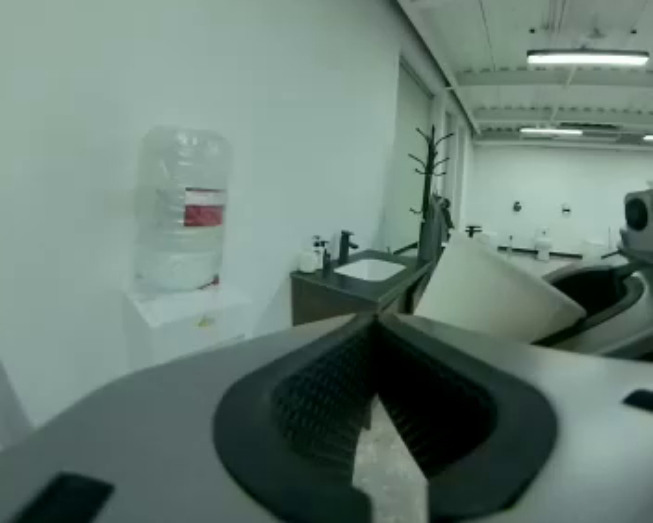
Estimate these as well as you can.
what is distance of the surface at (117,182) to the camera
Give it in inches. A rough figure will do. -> 28 inches
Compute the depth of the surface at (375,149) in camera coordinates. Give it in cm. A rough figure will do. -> 186 centimetres
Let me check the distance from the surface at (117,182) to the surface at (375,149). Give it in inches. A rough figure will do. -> 63 inches
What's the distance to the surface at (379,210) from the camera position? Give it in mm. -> 2071 millimetres
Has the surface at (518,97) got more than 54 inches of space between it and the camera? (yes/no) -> yes
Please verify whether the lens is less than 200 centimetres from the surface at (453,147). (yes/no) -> no
